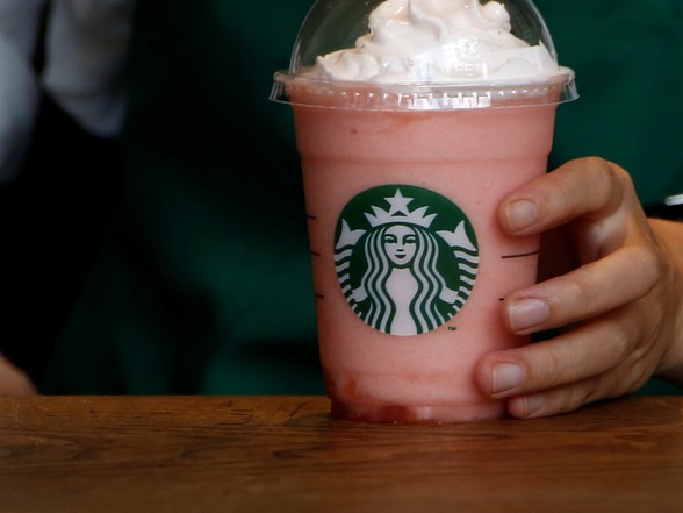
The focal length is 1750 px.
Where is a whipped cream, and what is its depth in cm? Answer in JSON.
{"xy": [437, 42], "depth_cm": 58.0}
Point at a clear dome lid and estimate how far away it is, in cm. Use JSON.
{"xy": [424, 40], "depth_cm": 58.2}
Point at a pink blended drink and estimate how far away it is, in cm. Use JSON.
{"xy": [417, 178], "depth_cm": 57.0}
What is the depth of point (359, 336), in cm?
58.7
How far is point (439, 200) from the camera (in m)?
0.57
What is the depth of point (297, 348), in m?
0.79
